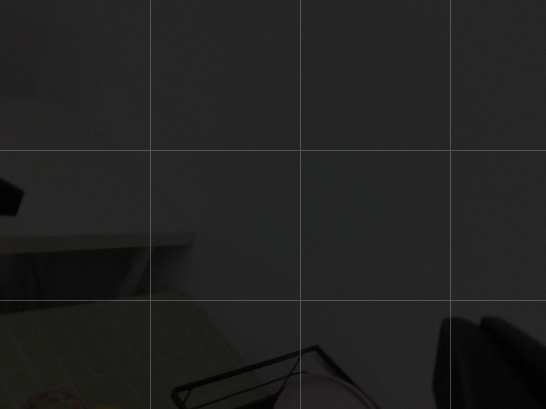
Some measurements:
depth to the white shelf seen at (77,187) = 104.7 centimetres
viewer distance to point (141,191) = 114.9 centimetres
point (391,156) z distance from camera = 76.7 centimetres
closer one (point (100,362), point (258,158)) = point (100,362)
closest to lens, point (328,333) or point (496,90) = point (496,90)
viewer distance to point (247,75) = 97.3 centimetres
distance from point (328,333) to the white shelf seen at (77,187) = 57.9 centimetres
